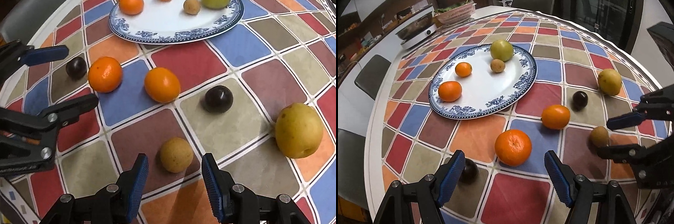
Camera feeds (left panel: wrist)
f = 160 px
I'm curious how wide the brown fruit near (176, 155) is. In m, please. Best guess: 0.027 m.
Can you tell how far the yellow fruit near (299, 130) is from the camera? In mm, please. Close to 100 mm.
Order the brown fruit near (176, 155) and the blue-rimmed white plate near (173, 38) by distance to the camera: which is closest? The brown fruit is in front.
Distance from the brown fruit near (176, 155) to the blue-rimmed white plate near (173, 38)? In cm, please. It comes to 13.6 cm.
